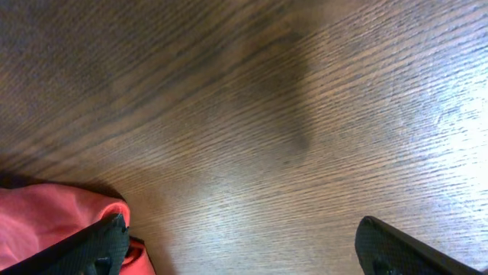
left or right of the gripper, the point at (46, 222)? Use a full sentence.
To center on the point at (46, 222), the arm must translate left.
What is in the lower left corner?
It looks like a piece of folded fabric, partly behind a dark gripper finger.
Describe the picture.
A wood-grain surface fills most of the view, with a reddish-pink piece of cloth at the lower left and two dark gripper fingertips at the bottom edge.
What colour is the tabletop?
The tabletop is dark brown.
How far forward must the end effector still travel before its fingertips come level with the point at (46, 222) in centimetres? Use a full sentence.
In the pointing direction, the distance still to close between the jaws and the point at (46, 222) is 7.9 cm.
